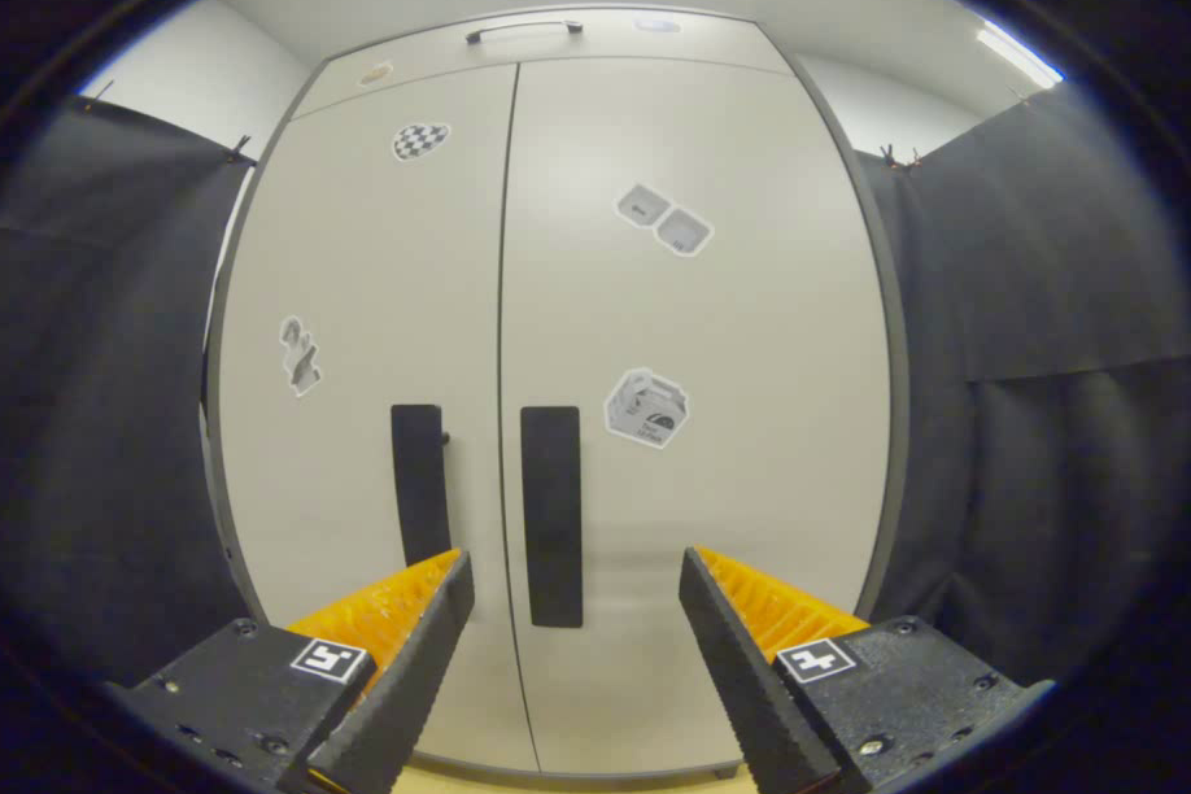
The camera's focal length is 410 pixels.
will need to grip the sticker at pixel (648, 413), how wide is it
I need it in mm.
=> 47 millimeters
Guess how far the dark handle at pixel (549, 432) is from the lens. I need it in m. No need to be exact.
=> 0.22 meters
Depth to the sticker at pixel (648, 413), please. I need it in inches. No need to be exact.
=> 9 inches
